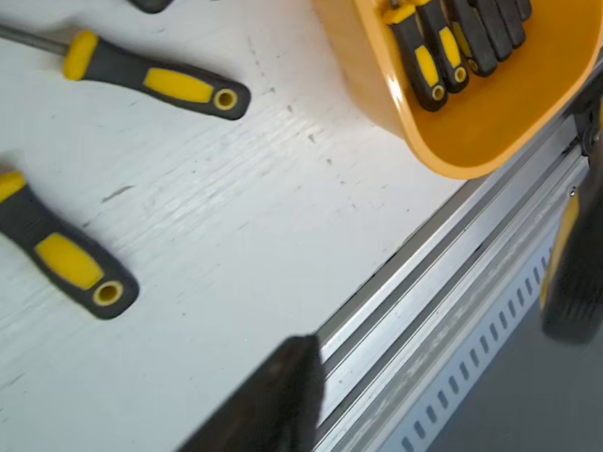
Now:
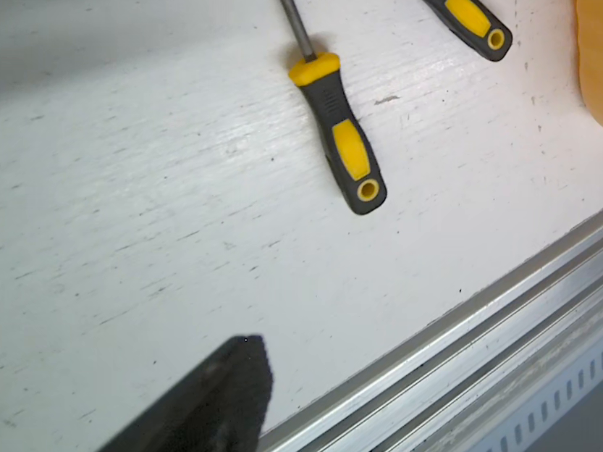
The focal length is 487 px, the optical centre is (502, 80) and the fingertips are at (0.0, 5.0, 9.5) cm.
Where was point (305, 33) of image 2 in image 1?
out of view
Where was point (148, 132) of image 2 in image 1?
out of view
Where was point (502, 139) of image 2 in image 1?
[285, 186]
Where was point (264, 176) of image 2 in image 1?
out of view
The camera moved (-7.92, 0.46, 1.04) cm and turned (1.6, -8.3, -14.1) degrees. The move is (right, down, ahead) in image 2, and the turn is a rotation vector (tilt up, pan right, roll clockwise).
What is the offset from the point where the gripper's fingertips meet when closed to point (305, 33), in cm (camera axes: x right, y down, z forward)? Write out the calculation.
Match in image 1: out of view, so can't triangulate
Depth ≈ 16.2 cm
Right of the camera ≈ -6.6 cm
Down from the camera ≈ -1.4 cm
Offset = (right, down, depth) − fingertips = (-6.6, -1.4, 16.2) − (0.0, 5.0, 9.5) = (-6.6, -6.4, 6.7) cm
Is that point where the fingertips would close? no
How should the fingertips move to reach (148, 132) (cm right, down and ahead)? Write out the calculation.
Match in image 1: out of view, so can't triangulate
Depth ≈ 15.0 cm
Right of the camera = (x − centre x) × depth / focal length = (148 − 502) × 15.0 / 487 = -10.9 cm
Down from the camera = (y − centre y) × depth / focal length = (132 − 80) × 15.0 / 487 = 1.6 cm
Offset = (right, down, depth) − fingertips = (-10.9, 1.6, 15.0) − (0.0, 5.0, 9.5) = (-10.9, -3.4, 5.5) cm
Is that point where the fingertips would close? no
